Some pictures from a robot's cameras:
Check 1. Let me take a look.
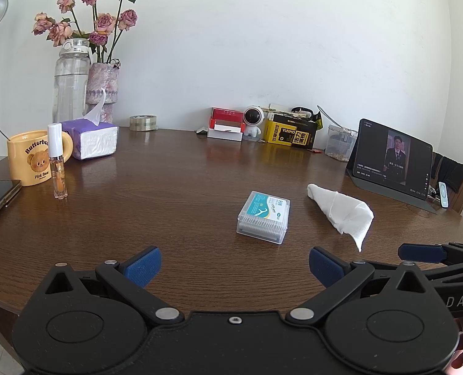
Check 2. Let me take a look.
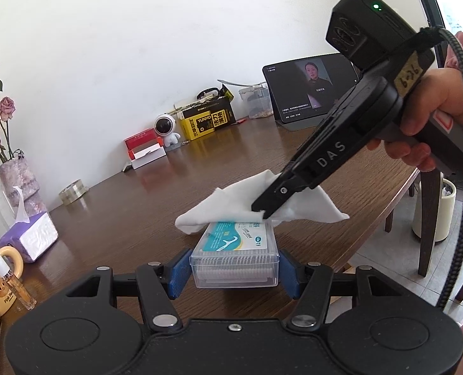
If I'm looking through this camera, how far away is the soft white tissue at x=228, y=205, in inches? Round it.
Approximately 8 inches.
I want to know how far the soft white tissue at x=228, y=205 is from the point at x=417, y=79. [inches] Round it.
Approximately 7 inches.
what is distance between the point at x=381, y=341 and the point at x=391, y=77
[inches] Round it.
Approximately 5 inches.
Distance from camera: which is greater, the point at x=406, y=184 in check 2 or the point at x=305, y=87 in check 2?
The point at x=305, y=87 in check 2.
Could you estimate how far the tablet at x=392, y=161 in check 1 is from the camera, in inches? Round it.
Approximately 22 inches.
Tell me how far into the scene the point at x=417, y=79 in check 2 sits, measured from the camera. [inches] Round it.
Approximately 4 inches.
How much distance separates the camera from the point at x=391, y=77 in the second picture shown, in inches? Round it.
Approximately 4 inches.
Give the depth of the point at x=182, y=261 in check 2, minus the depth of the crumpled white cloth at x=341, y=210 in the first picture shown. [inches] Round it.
-7 inches.
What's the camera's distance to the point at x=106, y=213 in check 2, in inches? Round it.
Approximately 17 inches.
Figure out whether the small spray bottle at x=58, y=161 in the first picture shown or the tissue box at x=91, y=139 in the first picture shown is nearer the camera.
The small spray bottle.
